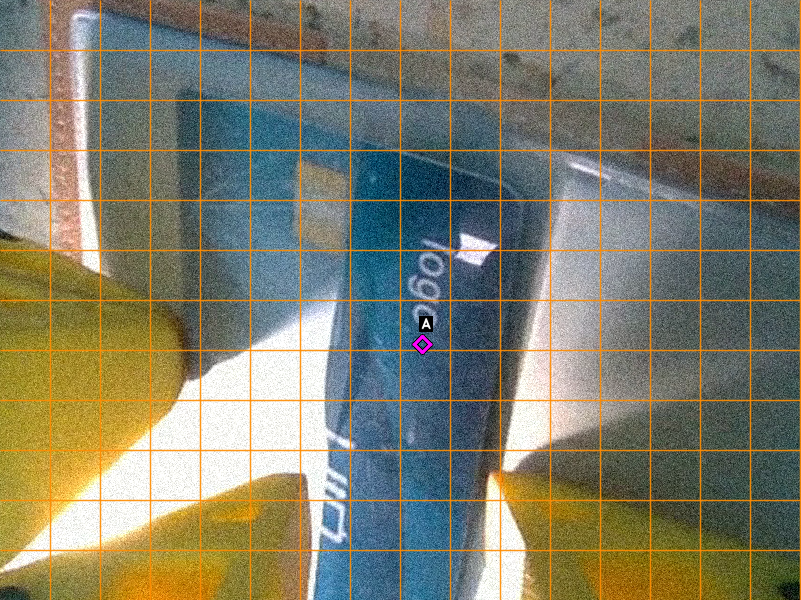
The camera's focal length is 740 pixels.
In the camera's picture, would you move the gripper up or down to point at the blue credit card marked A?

up

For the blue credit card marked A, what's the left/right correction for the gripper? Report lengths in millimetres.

3 to the right

